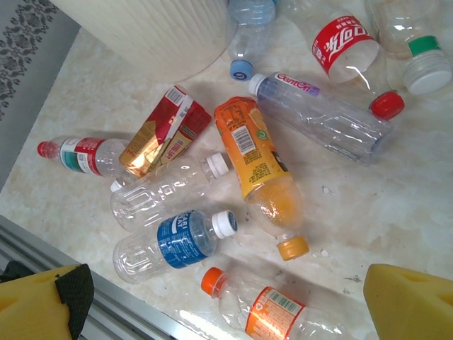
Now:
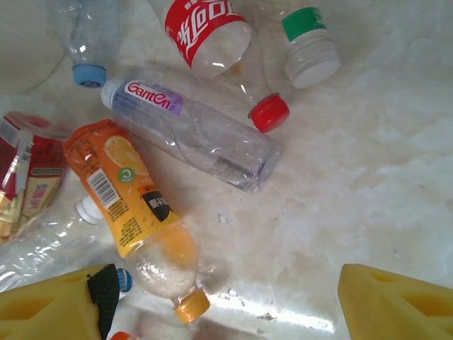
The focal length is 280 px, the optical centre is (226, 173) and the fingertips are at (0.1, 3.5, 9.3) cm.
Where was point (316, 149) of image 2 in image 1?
[419, 144]
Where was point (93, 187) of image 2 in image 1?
[235, 138]
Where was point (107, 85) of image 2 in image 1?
[256, 76]
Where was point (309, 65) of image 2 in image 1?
[427, 72]
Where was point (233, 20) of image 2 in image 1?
[371, 39]
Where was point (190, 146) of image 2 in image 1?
[319, 122]
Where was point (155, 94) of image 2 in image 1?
[298, 82]
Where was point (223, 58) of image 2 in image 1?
[356, 63]
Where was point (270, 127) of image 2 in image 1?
[386, 116]
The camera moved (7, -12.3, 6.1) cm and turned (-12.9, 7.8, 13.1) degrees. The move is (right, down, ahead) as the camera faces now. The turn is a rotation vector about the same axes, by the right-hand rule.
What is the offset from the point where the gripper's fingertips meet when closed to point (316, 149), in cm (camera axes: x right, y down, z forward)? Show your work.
In image 1: (419, 144)
Lens distortion: small
Corrected for the turn = (419, 144) rotated by (12.9, -7.8, -13.1) degrees = (360, 44)
Parallax in y = 44 − 149 = -105 px
Pixels from centre = 44 − 173 = -129 px
Depth = (focal length × move down − pixels from centre × move ahead) ÷ parallax = (280 × (-12.3) − (-129) × 6.1) ÷ (-105) = (-3444 − (-786.9)) ÷ (-105) = -2657.1 ÷ (-105) = 25.3 cm
Right of the camera = (x − centre x) × depth ÷ focal length = (316 − 226) × 25.3 ÷ 280 = 8.1 cm
Down from the camera = (y − centre y) × depth ÷ focal length = (149 − 173) × 25.3 ÷ 280 = -2.2 cm
From the fingertips = (right, down, depth) − fingertips = (8.1, -2.2, 25.3) − (0.1, 3.5, 9.3) = (8.0, -5.7, 16.0) cm
Would the fingertips close on that exact spot? no
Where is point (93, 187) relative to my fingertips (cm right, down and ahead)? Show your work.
In image 1: (235, 138)
Lens distortion: small
Corrected for the turn = (235, 138) rotated by (12.9, -7.8, -13.1) degrees = (180, 74)
Parallax in y = 74 − 187 = -113 px
Pixels from centre = 74 − 173 = -99 px
Depth = (focal length × move down − pixels from centre × move ahead) ÷ parallax = (280 × (-12.3) − (-99) × 6.1) ÷ (-113) = (-3444 − (-603.9)) ÷ (-113) = -2840.1 ÷ (-113) = 25.1 cm
Right of the camera ≈ -12.1 cm
Down from the camera ≈ 1.3 cm
From the fingertips = (right, down, depth) − fingertips = (-12.1, 1.3, 25.1) − (0.1, 3.5, 9.3) = (-12.2, -2.2, 15.8) cm
Would the fingertips close on that exact spot? no
